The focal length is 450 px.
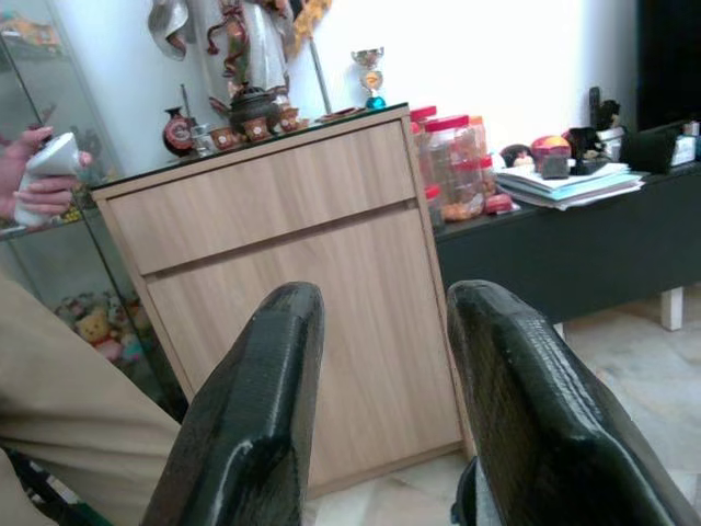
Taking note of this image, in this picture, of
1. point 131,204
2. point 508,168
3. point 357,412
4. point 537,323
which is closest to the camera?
point 537,323

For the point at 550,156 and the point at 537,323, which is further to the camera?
the point at 550,156

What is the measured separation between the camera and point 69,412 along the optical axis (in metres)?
0.515

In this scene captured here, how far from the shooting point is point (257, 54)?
1003 millimetres

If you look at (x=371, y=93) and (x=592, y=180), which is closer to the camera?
(x=592, y=180)

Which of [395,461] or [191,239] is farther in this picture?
[395,461]

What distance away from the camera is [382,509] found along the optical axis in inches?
40.42

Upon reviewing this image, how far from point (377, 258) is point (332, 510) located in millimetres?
626

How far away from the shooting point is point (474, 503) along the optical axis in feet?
2.322

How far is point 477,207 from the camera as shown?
1.129m

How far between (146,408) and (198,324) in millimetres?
270

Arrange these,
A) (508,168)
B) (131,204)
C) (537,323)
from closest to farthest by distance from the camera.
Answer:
(537,323)
(131,204)
(508,168)

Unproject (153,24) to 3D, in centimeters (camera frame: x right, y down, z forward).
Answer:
(-44.1, -51.1, 97.9)

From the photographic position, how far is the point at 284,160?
79.6 cm

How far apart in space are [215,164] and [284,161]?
12.0cm

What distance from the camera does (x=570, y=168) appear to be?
1104 mm

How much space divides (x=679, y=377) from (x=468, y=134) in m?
0.872

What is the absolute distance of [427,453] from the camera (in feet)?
3.521

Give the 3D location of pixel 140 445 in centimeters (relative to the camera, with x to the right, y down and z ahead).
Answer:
(-27.8, 24.2, 57.5)

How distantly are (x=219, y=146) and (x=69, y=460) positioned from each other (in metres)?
0.543

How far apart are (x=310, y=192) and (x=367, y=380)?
424 mm

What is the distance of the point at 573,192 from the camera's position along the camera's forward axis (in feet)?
3.374

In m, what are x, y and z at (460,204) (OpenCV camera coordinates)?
(0.263, -0.136, 1.126)
